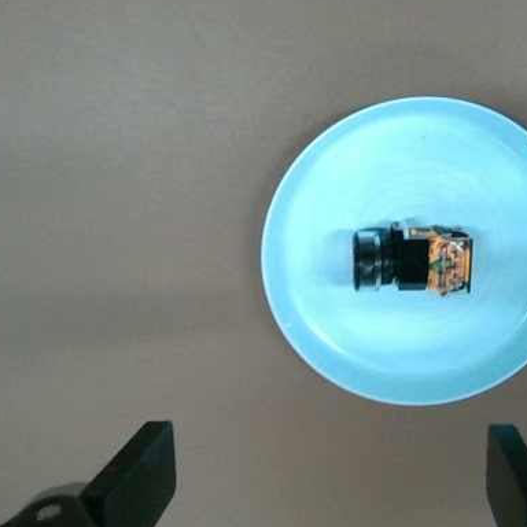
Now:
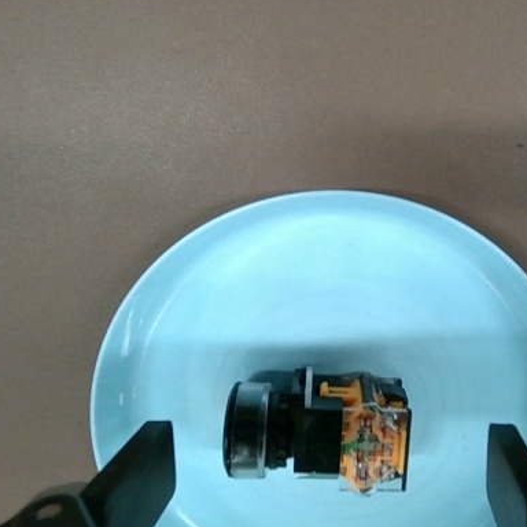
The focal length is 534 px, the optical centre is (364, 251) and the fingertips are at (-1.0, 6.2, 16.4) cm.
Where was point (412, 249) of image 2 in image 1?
[464, 136]
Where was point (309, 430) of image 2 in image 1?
[408, 254]
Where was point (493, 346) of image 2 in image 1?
[521, 201]
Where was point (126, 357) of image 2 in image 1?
[282, 224]
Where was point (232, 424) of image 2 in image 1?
[359, 254]
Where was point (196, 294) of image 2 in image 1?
[322, 178]
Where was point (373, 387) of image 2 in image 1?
[444, 232]
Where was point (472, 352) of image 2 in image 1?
[508, 205]
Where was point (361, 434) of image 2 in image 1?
[440, 256]
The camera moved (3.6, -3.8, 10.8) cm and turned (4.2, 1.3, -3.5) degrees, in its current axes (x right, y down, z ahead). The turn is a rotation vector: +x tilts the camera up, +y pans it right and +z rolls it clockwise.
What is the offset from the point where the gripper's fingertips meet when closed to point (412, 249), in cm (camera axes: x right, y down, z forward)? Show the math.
Same point in image 1: (464, 136)
Lens distortion: small
Without the rotation = (464, 136) rotated by (-4.2, -1.3, 3.5) degrees = (456, 183)
Disparity in y = 183 − 249 = -66 px
Pixels from centre = 183 − 251 = -68 px
Depth = (focal length × move down − pixels from centre × move ahead) ÷ disparity = (534 × (-3.8) − (-68) × 10.8) ÷ (-66) = (-2029.2 − (-734.4)) ÷ (-66) = -1294.8 ÷ (-66) = 19.6 cm
Right of the camera = (x − centre x) × depth ÷ focal length = (412 − 364) × 19.6 ÷ 534 = 1.8 cm
Down from the camera = (y − centre y) × depth ÷ focal length = (249 − 251) × 19.6 ÷ 534 = -0.1 cm
Offset = (right, down, depth) − fingertips = (1.8, -0.1, 19.6) − (-1.0, 6.2, 16.4) = (2.8, -6.3, 3.2) cm
Between the fingers? no
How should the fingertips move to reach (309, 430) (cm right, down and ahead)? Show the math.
Same point in image 1: (408, 254)
Lens distortion: small
Without the rotation = (408, 254) rotated by (-4.2, -1.3, 3.5) degrees = (394, 295)
Disparity in y = 295 − 430 = -135 px
Pixels from centre = 295 − 251 = 44 px
Depth = (focal length × move down − pixels from centre × move ahead) ÷ disparity = (534 × (-3.8) − 44 × 10.8) ÷ (-135) = (-2029.2 − 475.2) ÷ (-135) = -2504.4 ÷ (-135) = 18.6 cm
Right of the camera = (x − centre x) × depth ÷ focal length = (309 − 364) × 18.6 ÷ 534 = -1.9 cm
Down from the camera = (y − centre y) × depth ÷ focal length = (430 − 251) × 18.6 ÷ 534 = 6.2 cm
Offset = (right, down, depth) − fingertips = (-1.9, 6.2, 18.6) − (-1.0, 6.2, 16.4) = (-0.9, 0.0, 2.2) cm
Between the fingers? no
